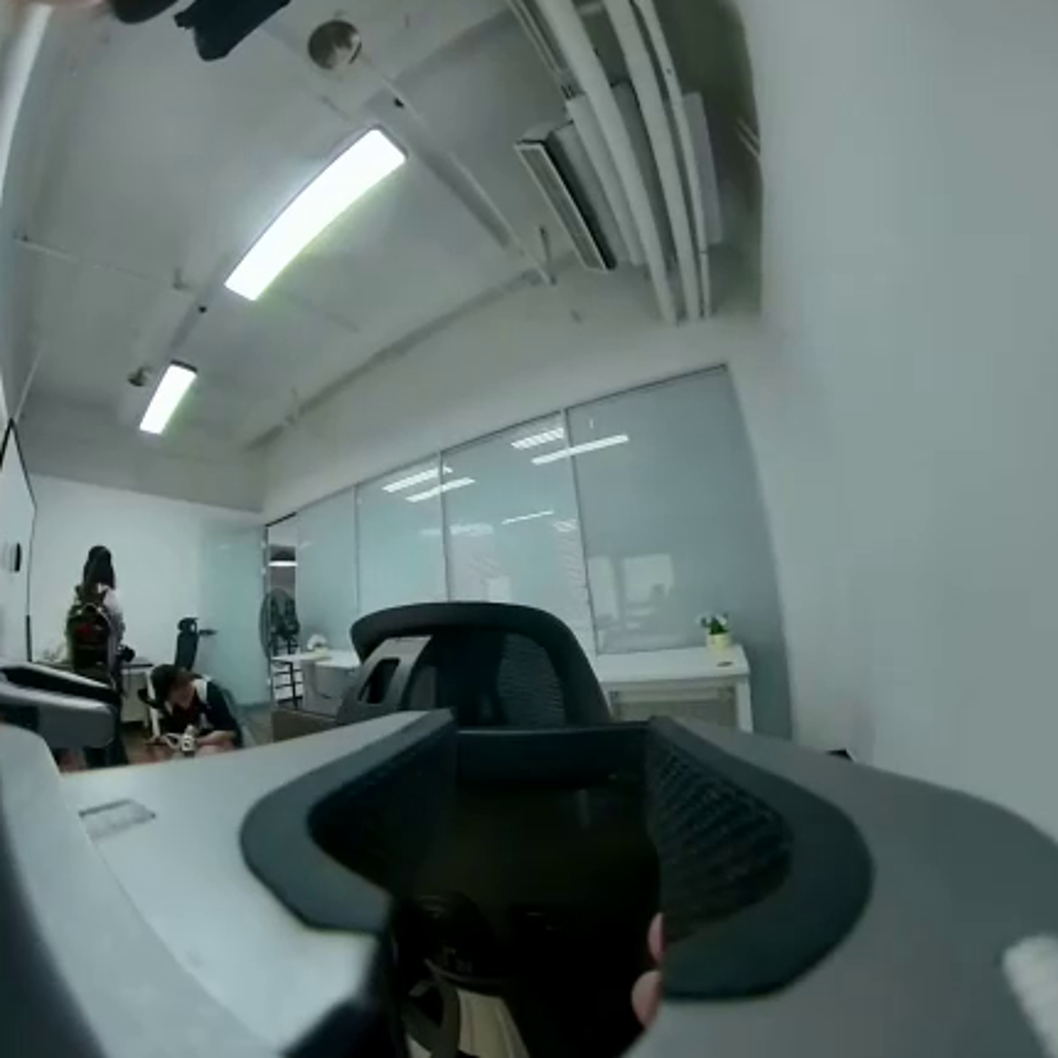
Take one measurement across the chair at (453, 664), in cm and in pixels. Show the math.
Actual size ≈ 22.5 cm
Endpoints: (360, 664), (589, 664)
Size in the image = 589 - 360 = 229 px
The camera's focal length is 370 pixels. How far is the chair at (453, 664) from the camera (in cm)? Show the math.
Depth = focal length × actual size / size in the image = 370 × 22.5 / 229 = 36.4 cm
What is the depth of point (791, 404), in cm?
177.6
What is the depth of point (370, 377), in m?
3.30
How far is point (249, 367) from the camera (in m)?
2.61
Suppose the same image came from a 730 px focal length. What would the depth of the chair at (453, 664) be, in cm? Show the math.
Depth = focal length × actual size / size in the image = 730 × 22.5 / 229 = 71.7 cm
